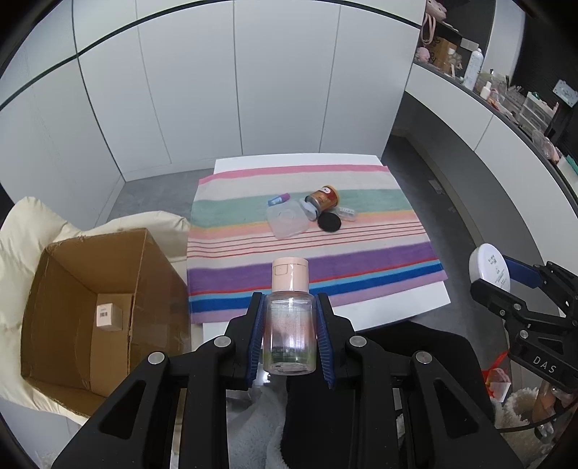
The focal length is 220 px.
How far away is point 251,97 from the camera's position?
935 millimetres

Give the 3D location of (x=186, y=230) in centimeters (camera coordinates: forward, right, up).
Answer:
(45.4, -22.1, 3.0)

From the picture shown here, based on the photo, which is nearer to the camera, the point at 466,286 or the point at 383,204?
the point at 383,204

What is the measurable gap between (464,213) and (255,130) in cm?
146.7

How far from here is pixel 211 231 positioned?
0.483 meters

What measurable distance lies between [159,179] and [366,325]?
1.430 metres

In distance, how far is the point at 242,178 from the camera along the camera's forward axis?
1.931 ft

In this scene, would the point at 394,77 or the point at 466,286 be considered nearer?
the point at 394,77

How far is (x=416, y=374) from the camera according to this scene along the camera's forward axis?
0.188ft

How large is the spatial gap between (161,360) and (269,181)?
560 millimetres

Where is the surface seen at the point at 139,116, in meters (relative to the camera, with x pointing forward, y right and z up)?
(0.884, -0.822, 0.711)

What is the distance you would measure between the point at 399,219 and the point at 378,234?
0.096 m

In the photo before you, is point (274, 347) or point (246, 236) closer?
point (274, 347)

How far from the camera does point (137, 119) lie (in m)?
0.896

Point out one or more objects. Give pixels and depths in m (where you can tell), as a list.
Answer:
- orange tin [323,198]: 0.487 m
- small clear bottle [289,332]
- clear plastic square lid [287,220]
- black round puff [329,220]: 0.508 m
- table [397,318]: 0.393 m
- open cardboard box [94,310]

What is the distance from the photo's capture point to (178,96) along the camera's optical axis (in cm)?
85.6

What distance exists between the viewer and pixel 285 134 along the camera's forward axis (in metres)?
1.152

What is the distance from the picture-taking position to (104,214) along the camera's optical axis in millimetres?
1031
